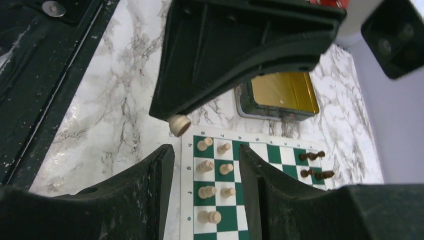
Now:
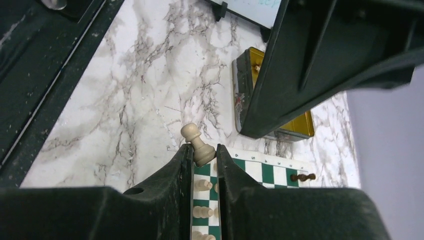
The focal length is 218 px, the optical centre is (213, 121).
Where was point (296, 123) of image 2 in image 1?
[300, 103]
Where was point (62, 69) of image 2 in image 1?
[67, 70]
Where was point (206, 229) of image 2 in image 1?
[213, 208]
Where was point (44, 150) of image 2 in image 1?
[55, 142]
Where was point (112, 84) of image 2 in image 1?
[113, 79]
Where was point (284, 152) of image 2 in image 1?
[291, 132]
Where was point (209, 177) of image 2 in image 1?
[213, 159]
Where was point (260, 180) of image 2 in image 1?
[267, 161]
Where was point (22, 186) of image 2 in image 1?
[38, 174]
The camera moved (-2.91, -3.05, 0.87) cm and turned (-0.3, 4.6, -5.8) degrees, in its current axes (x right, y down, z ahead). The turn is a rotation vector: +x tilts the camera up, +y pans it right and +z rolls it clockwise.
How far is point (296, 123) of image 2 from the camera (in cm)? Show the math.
Match in image 1: (300, 103)
Lens distortion: small
Corrected for the turn = (300, 103) rotated by (0.3, -4.6, 5.8) degrees = (282, 110)
Disparity in x = 282 - 296 = -14 px
Pixels from centre = 282 - 213 = 69 px
Depth = (focal length * move right - pixels from centre * move ahead) / disparity = (218 * (-2.91) - 69 * 0.87) / (-14) = (-634.38 - 60.03) / (-14) = -694.41 / (-14) = 49.6 cm
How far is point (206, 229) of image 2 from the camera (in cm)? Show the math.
Match in image 1: (213, 208)
Lens distortion: small
Corrected for the turn = (213, 208) rotated by (0.3, -4.6, 5.8) degrees = (187, 206)
Disparity in y = 206 - 229 = -23 px
Pixels from centre = 206 - 121 = 85 px
Depth = (focal length * move down - pixels from centre * move ahead) / disparity = (218 * (-3.05) - 85 * 0.87) / (-23) = (-664.9 - 73.95) / (-23) = -738.85 / (-23) = 32.1 cm
